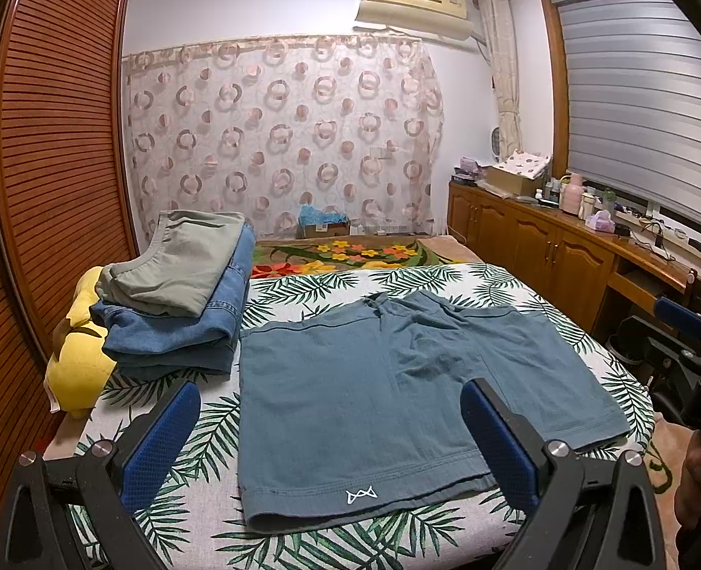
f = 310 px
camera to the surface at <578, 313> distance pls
approx. 127 cm

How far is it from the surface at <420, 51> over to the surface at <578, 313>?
approx. 207 cm

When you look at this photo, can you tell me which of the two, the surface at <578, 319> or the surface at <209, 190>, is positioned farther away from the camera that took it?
the surface at <209, 190>

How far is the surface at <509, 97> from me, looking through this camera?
approx. 181 cm

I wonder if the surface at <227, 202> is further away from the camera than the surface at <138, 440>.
yes

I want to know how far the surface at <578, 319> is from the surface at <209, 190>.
approx. 241 cm

